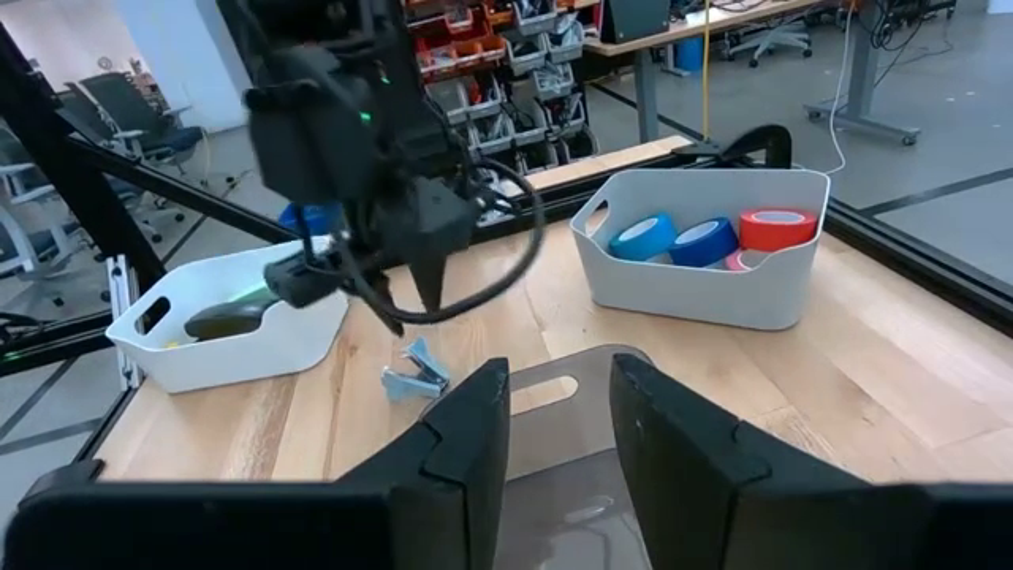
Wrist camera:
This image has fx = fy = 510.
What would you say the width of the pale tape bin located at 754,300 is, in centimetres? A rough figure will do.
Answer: 18
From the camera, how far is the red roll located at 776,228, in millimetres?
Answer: 429
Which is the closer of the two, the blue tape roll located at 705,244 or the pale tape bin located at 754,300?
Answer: pale tape bin
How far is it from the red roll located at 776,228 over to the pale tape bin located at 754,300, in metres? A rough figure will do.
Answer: 0.08
